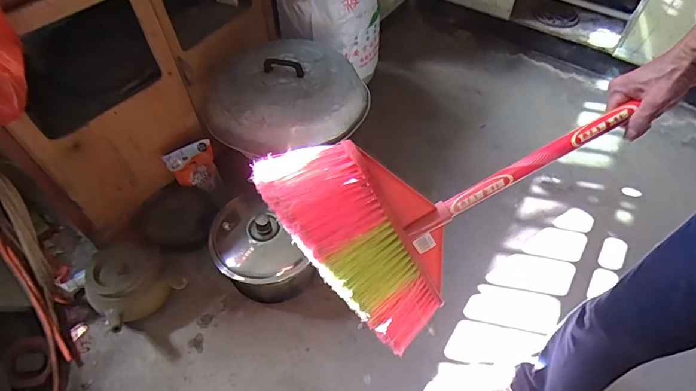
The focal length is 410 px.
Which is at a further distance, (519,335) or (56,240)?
(56,240)

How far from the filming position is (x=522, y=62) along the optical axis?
5.378ft

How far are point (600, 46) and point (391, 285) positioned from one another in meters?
1.507

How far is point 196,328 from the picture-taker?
102.0 cm

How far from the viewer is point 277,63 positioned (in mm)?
1045

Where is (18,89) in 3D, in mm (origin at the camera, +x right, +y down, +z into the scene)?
(-523, -167, 654)

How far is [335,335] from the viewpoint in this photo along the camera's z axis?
39.52 inches

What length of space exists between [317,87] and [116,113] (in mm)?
474

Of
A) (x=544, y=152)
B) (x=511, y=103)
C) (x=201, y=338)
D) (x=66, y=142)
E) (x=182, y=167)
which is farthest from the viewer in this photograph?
(x=511, y=103)

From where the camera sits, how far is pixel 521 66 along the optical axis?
162.6cm

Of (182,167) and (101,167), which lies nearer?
(101,167)

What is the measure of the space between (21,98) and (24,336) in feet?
1.909

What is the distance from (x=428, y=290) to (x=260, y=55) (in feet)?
2.556

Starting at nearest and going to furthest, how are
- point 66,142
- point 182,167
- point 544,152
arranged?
point 544,152
point 66,142
point 182,167

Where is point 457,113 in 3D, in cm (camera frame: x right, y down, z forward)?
(39.9, -29.8, 150.7)

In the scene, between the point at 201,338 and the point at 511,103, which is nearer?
the point at 201,338

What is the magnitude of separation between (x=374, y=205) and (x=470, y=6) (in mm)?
1554

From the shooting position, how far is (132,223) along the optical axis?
112.3cm

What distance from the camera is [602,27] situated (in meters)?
1.564

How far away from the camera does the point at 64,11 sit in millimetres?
822

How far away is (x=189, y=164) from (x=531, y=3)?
4.652ft

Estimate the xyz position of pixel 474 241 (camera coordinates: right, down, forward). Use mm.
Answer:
(352, 129, 1149)

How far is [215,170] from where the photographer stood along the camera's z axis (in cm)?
118.1
